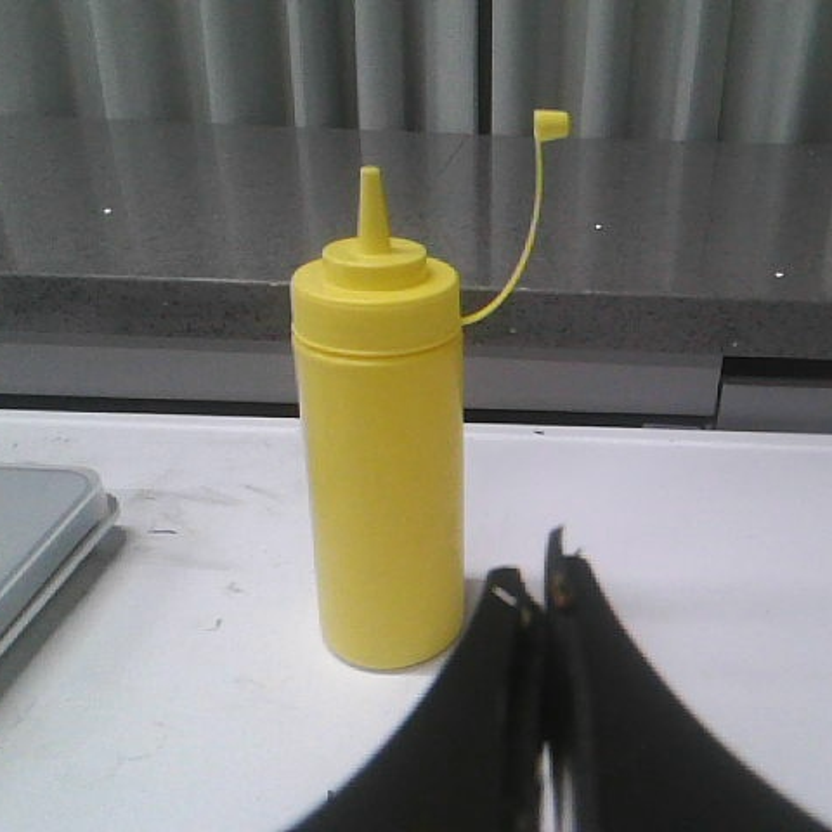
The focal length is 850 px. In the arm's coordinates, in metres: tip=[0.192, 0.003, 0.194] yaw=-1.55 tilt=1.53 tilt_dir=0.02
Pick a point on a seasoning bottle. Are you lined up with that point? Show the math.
Seasoning bottle: at (383, 468)
Going straight down, the gripper lands: below the image
Offset right in the image ≈ -0.057 m
Offset up in the image ≈ 0.183 m
Image right, in the arm's axes = (cos(yaw), sin(yaw)) = (cos(-1.55), sin(-1.55)) = (0.021, -1.000)
Image up, in the arm's axes = (-sin(yaw), cos(yaw)) = (1.000, 0.021)
Move = offset right * image right + offset up * image up = -0.057 * (0.021, -1.000) + 0.183 * (1.000, 0.021) = (0.182, 0.061) m
Target = tip + move = (0.192, 0.003) + (0.182, 0.061) = (0.374, 0.064) m
Distance to move = sqrt(0.182^2 + 0.061^2) = 0.192 m
Lined up (within 0.02 m)? 0.192 >= 0.02, so no
